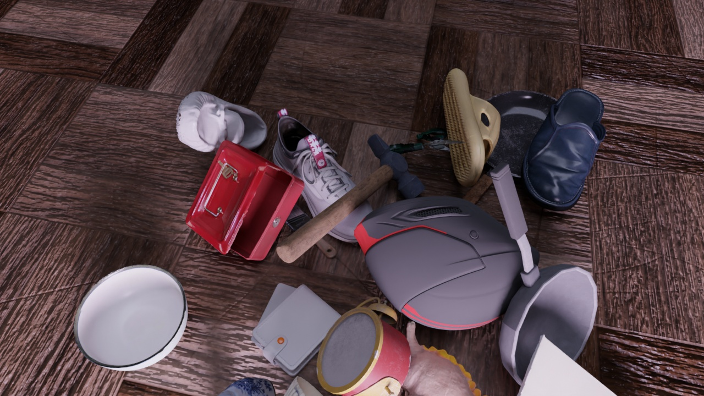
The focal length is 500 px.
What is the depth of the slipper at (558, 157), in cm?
86.4
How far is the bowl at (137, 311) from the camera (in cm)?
73.5
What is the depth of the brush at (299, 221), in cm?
85.7
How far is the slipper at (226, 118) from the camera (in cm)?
85.5
